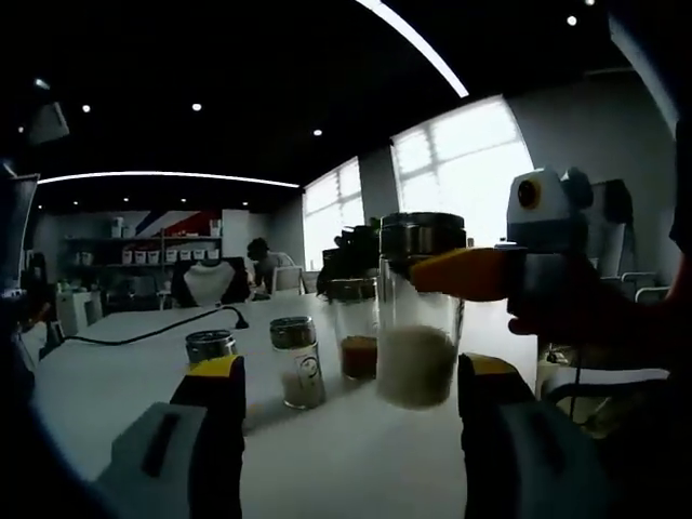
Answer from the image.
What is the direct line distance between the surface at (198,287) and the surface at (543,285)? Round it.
around 131 cm
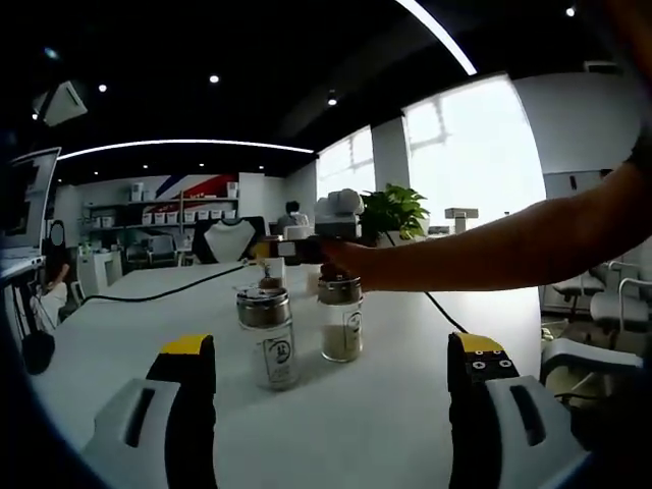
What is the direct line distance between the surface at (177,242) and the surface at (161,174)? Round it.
around 183 cm
